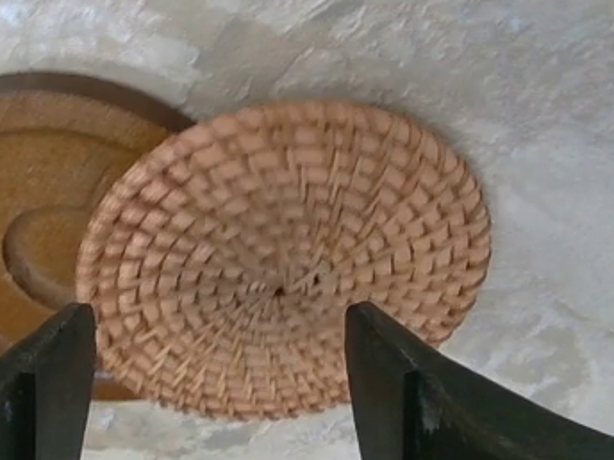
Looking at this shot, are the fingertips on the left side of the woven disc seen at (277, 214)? yes
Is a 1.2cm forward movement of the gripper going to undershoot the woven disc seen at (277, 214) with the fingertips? yes
